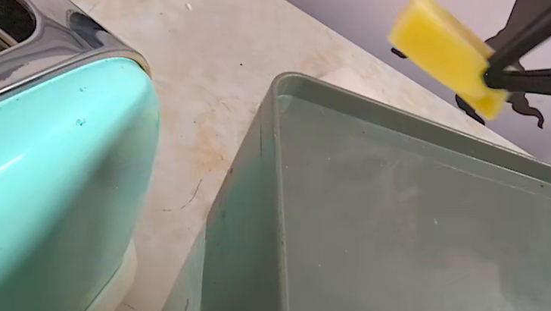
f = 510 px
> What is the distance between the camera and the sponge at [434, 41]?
roughly 353 mm
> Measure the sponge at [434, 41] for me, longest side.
roughly 95 mm
